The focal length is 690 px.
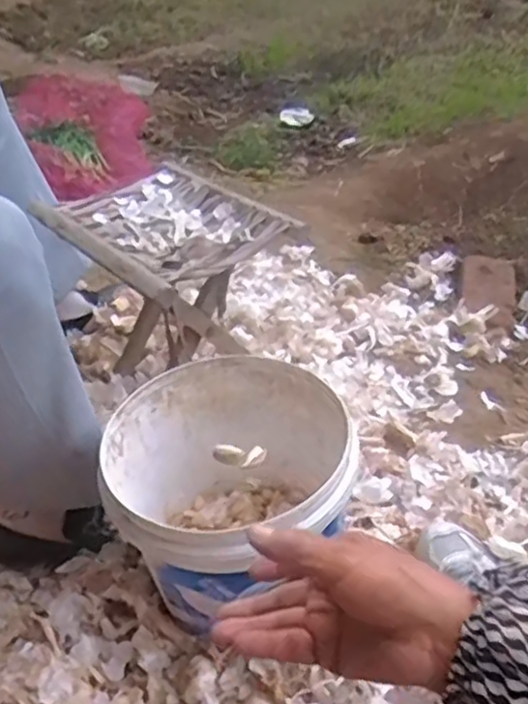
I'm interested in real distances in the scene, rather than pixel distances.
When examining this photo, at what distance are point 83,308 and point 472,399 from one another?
68.5cm

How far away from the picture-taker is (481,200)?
4.951 ft

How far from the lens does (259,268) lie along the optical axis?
1.398 m

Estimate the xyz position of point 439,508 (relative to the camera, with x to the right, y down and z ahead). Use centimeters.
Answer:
(23.3, 20.7, 89.2)

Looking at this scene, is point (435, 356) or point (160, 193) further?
point (435, 356)

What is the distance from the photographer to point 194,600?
0.711m

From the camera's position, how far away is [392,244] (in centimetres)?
159.6

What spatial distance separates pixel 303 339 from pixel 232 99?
1.405m

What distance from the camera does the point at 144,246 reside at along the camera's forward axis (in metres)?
0.940

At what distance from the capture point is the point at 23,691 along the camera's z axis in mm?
726

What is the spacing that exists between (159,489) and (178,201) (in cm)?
43.0

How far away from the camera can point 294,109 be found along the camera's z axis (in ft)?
7.413

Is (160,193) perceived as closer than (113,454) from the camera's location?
No

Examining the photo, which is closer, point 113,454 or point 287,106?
point 113,454

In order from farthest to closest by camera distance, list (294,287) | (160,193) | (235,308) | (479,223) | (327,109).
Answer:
(327,109), (479,223), (294,287), (235,308), (160,193)

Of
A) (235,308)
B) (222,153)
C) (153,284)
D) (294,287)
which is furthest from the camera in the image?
(222,153)

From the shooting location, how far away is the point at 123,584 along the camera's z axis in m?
0.811

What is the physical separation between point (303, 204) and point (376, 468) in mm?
846

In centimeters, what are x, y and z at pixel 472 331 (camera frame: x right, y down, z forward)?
(39.7, -4.0, 130.2)

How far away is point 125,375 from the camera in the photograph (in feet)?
3.632

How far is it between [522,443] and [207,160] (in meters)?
1.265

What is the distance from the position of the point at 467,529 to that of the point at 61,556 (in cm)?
53.8

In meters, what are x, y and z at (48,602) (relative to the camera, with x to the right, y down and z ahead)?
(-0.258, 0.301, 0.827)
